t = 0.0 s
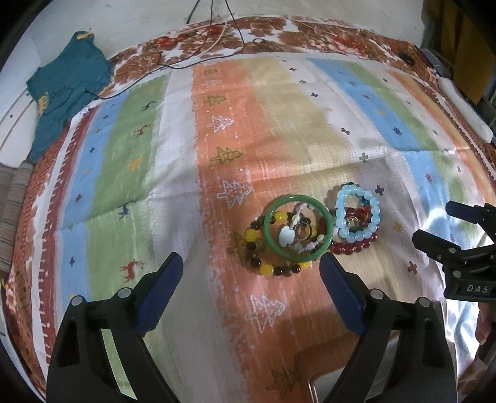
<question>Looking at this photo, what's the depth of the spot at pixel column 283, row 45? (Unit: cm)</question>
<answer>About 44.8 cm.</answer>
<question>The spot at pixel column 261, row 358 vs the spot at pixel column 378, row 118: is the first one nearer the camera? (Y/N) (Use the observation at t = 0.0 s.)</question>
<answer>Y.</answer>
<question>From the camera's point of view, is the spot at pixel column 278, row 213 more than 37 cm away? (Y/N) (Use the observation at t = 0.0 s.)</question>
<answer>N.</answer>
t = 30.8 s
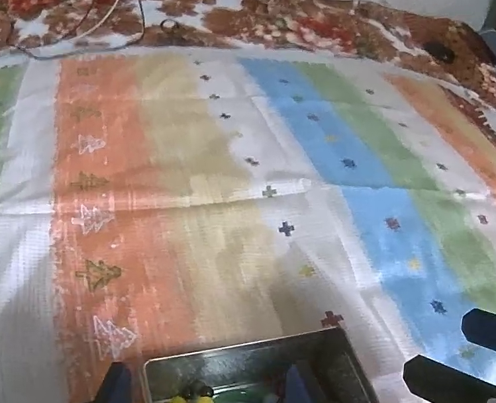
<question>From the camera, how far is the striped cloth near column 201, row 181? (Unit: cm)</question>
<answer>About 44.6 cm.</answer>
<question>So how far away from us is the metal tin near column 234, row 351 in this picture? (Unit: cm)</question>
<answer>About 24.3 cm.</answer>
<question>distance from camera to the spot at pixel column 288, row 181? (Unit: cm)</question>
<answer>About 47.3 cm.</answer>
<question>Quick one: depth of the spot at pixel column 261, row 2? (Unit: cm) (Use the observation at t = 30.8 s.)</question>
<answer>About 92.9 cm.</answer>
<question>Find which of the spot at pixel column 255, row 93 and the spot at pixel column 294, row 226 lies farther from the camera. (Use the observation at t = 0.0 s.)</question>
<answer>The spot at pixel column 255, row 93.</answer>
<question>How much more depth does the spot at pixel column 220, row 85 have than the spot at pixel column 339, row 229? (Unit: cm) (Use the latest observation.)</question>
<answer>About 20.4 cm.</answer>
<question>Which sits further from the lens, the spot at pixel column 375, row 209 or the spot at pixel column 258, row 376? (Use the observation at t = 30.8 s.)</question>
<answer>The spot at pixel column 375, row 209.</answer>
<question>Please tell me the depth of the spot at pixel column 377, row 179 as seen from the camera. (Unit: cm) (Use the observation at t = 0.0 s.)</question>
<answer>About 22.3 cm.</answer>
